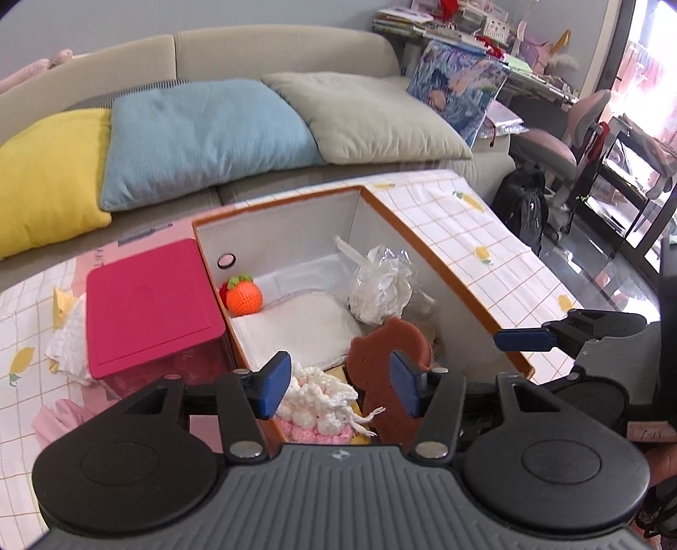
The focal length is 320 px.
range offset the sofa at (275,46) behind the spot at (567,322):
755mm
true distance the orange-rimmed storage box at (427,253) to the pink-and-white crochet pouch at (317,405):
195mm
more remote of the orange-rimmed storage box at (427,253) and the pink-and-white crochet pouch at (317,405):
the orange-rimmed storage box
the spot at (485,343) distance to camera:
286mm
